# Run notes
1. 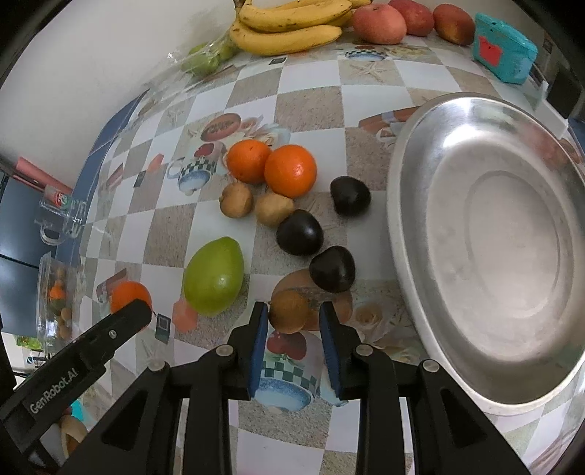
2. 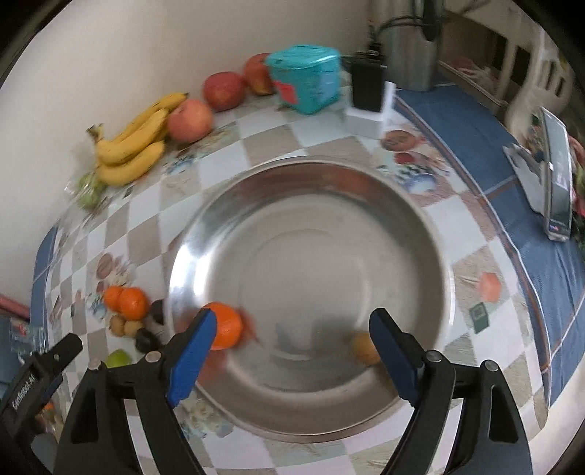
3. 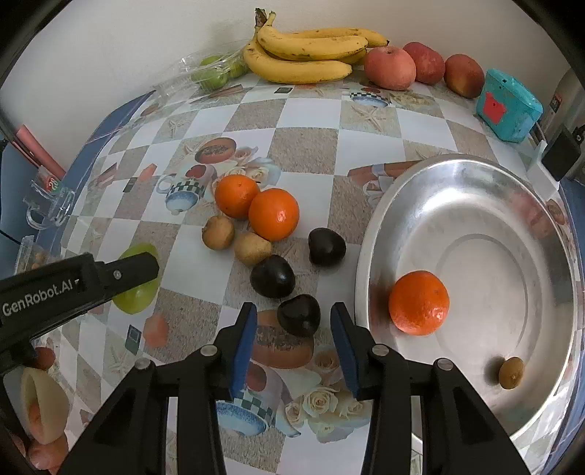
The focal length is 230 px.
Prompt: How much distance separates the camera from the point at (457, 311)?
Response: 0.125 meters.

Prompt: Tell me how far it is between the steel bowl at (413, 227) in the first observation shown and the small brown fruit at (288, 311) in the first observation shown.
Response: 0.085 meters.

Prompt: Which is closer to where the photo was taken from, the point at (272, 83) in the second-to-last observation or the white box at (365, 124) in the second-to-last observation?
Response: The white box at (365, 124) in the second-to-last observation.

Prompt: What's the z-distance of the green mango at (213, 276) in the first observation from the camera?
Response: 0.130 meters.

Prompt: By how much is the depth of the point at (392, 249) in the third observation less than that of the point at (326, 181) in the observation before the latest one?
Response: 0.059 meters.

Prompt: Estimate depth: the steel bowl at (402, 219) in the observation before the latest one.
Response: 0.166 meters.

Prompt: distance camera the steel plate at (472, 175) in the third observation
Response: 0.136 meters.

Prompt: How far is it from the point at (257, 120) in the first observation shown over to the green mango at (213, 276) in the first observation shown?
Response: 0.157 meters.

